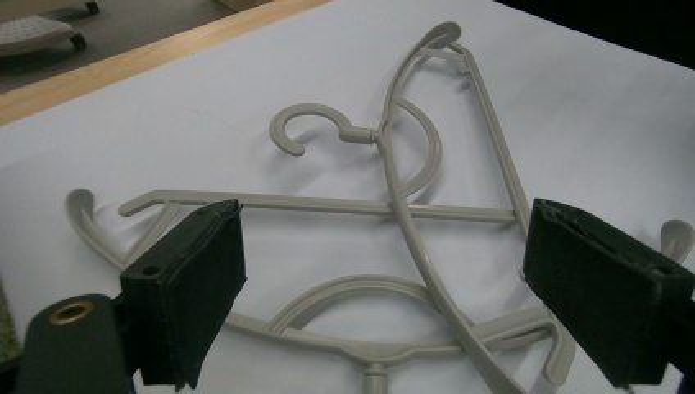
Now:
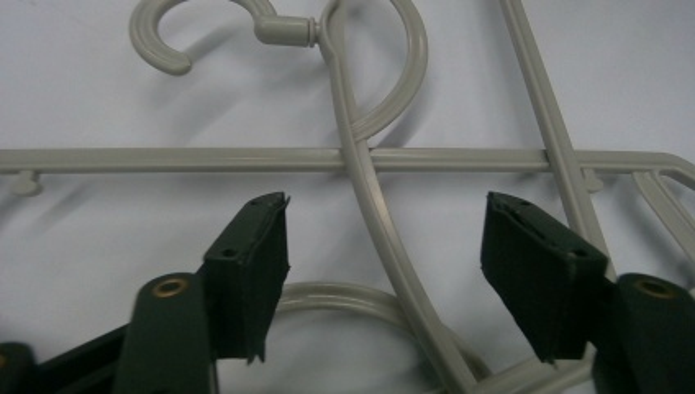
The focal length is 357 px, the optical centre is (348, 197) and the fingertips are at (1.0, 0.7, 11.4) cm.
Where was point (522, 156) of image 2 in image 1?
[500, 213]
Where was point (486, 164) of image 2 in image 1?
[477, 217]
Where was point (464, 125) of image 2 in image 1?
[464, 195]
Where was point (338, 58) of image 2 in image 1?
[388, 150]
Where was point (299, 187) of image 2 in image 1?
[361, 225]
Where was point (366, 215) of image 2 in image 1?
[408, 240]
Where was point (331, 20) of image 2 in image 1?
[384, 130]
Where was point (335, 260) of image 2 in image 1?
[385, 267]
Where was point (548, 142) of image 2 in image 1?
[516, 205]
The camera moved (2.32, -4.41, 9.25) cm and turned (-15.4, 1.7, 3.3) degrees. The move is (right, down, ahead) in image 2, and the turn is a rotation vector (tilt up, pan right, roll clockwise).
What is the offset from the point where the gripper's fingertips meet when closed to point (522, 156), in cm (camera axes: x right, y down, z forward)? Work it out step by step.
In image 1: (500, 213)
Lens distortion: small
Corrected for the turn = (500, 213) rotated by (15.4, -1.7, -3.3) degrees = (489, 107)
Shift in y = 107 - 156 = -49 px
Pixels from centre = 107 - 197 = -90 px
Depth = (focal length × move down - pixels from centre × move ahead) / shift = (357 × (-4.41) - (-90) × 9.25) / (-49) = (-1574.37 - (-832.5)) / (-49) = -741.87 / (-49) = 15.1 cm
Right of the camera = (x - centre x) × depth / focal length = (522 - 348) × 15.1 / 357 = 7.4 cm
Down from the camera = (y - centre y) × depth / focal length = (156 - 197) × 15.1 / 357 = -1.7 cm
From the fingertips = (right, down, depth) - fingertips = (7.4, -1.7, 15.1) - (1.0, 0.7, 11.4) = (6.4, -2.4, 3.7) cm
Would the fingertips close on that exact spot? no
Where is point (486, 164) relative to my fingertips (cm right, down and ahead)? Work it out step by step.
In image 1: (477, 217)
Lens distortion: small
Corrected for the turn = (477, 217) rotated by (15.4, -1.7, -3.3) degrees = (466, 113)
Shift in y = 113 - 164 = -51 px
Pixels from centre = 113 - 197 = -84 px
Depth = (focal length × move down - pixels from centre × move ahead) / shift = (357 × (-4.41) - (-84) × 9.25) / (-51) = (-1574.37 - (-777)) / (-51) = -797.37 / (-51) = 15.6 cm
Right of the camera = (x - centre x) × depth / focal length = (486 - 348) × 15.6 / 357 = 6.0 cm
Down from the camera = (y - centre y) × depth / focal length = (164 - 197) × 15.6 / 357 = -1.4 cm
From the fingertips = (right, down, depth) - fingertips = (6.0, -1.4, 15.6) - (1.0, 0.7, 11.4) = (5.0, -2.1, 4.2) cm
Would the fingertips close on that exact spot? no
